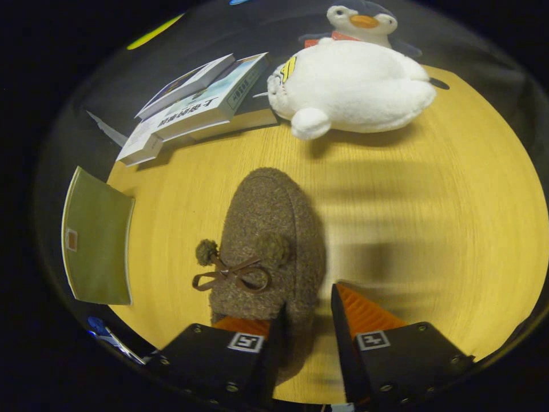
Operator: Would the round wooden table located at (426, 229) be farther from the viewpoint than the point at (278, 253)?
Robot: yes
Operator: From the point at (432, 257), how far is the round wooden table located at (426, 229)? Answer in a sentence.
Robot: The point at (432, 257) and the round wooden table located at (426, 229) are 0.033 meters apart.
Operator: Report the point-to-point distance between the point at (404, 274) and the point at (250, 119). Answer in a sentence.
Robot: Going straight from the point at (404, 274) to the point at (250, 119) covers 0.279 meters.
